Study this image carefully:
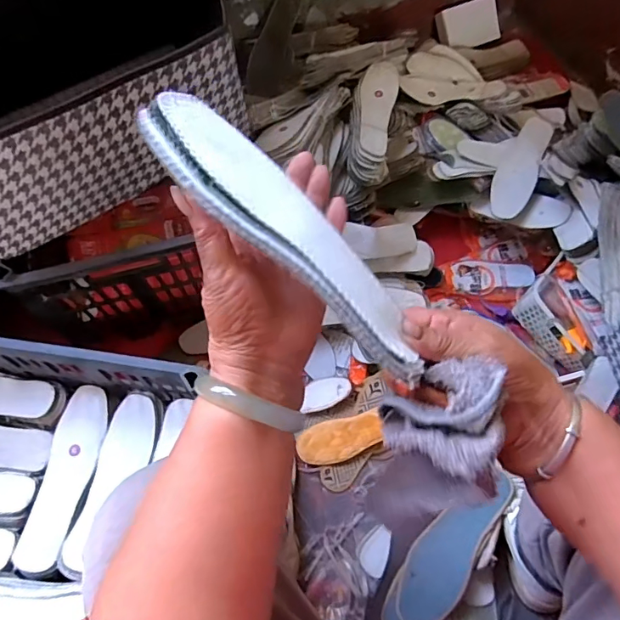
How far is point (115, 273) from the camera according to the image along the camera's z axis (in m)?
0.746

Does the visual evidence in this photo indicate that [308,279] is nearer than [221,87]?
Yes

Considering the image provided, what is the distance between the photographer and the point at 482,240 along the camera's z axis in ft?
3.266

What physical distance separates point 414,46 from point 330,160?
39.5cm

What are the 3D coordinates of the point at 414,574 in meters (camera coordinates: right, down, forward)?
(0.153, 0.386, 0.696)

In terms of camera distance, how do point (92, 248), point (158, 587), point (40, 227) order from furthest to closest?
point (92, 248)
point (40, 227)
point (158, 587)

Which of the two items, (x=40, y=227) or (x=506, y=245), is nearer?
(x=40, y=227)

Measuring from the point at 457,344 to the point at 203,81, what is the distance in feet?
1.672

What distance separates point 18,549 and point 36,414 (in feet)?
0.573

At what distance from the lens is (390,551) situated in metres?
0.727

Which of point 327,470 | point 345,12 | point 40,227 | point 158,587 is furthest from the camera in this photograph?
point 345,12

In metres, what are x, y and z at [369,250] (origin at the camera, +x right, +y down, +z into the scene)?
(0.102, -0.103, 0.825)

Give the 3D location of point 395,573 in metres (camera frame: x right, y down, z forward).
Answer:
(0.127, 0.391, 0.709)

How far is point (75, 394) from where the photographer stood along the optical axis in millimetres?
690

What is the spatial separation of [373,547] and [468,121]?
2.589 ft

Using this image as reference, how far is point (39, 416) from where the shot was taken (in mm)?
678

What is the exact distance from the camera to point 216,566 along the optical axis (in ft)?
0.849

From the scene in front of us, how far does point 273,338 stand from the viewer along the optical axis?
0.963 feet

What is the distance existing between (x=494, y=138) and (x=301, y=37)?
17.94 inches

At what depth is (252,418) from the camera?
0.920 feet

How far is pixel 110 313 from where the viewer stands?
819 mm

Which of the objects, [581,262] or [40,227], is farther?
[581,262]

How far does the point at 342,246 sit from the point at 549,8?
4.348ft
